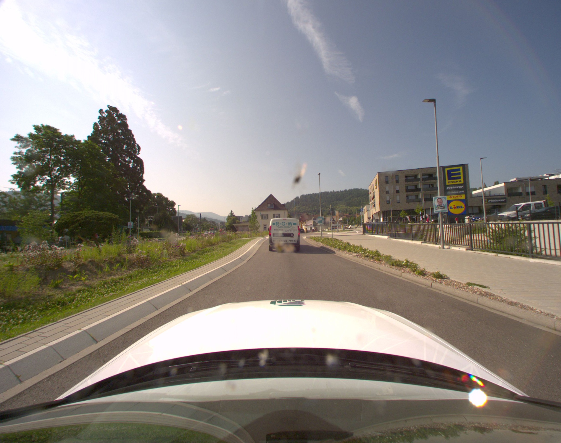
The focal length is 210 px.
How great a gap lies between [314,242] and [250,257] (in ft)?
24.0

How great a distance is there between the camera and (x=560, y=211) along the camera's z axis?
43.4 feet

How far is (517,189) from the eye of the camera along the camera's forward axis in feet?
190

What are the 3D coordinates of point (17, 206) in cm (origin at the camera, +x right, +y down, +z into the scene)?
(-8391, -413, 6596)

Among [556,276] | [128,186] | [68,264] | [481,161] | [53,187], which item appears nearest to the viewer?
[556,276]

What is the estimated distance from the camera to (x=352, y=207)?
24869 millimetres

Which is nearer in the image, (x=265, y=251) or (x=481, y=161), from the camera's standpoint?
(x=265, y=251)

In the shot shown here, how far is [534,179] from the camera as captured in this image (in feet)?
198

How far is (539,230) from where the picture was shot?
1431 centimetres

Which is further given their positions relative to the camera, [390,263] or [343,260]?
[343,260]

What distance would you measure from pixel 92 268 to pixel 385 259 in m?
9.58

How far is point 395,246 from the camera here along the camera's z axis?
497 inches

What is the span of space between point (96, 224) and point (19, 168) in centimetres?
3351

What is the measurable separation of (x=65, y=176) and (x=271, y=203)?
52.2 meters

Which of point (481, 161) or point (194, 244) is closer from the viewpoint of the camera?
point (194, 244)

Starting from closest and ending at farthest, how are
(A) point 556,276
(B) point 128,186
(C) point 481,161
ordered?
(A) point 556,276, (C) point 481,161, (B) point 128,186

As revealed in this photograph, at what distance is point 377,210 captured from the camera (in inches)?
2776

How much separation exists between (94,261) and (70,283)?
5.12 feet

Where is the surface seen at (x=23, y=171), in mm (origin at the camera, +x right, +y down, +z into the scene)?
(-34868, -6372, 28016)

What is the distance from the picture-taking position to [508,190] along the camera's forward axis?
57.1 m

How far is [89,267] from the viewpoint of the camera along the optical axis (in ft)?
20.6

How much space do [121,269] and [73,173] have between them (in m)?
36.7

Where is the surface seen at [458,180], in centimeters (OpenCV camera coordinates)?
(2344, -532, 2832)
